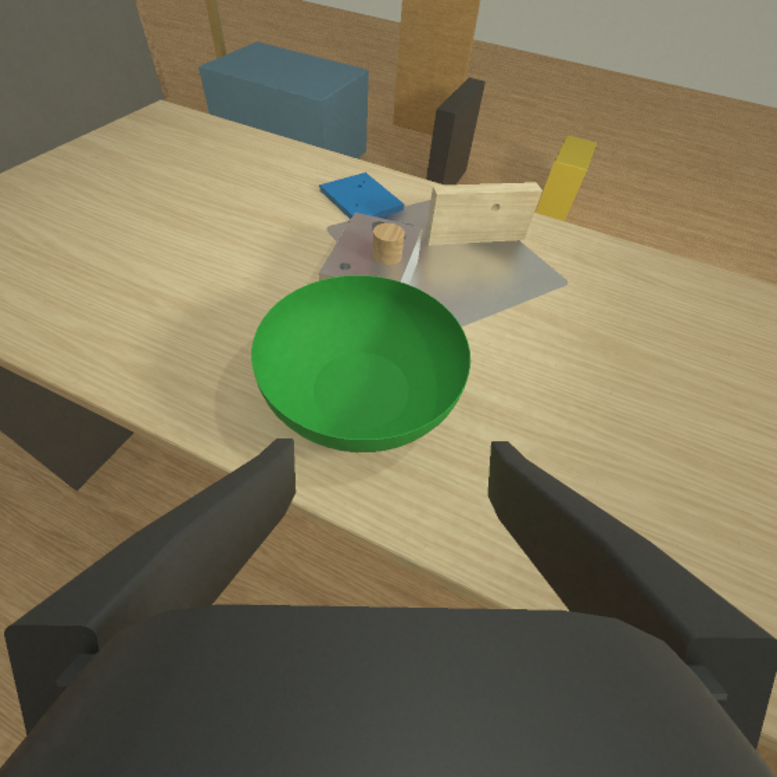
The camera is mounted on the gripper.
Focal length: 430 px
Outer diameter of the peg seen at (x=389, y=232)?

Around 4.4 centimetres.

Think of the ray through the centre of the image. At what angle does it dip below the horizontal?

Around 53 deg.

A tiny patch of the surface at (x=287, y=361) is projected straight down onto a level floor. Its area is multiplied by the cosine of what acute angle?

Around 40 deg.

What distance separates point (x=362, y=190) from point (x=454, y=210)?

Around 21.6 centimetres.

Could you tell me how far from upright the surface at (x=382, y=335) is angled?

Around 56 deg.

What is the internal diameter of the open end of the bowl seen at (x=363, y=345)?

Around 24.7 centimetres.

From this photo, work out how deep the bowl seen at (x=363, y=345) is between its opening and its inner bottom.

Around 8.2 centimetres.

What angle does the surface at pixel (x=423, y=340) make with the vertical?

Around 45 deg.

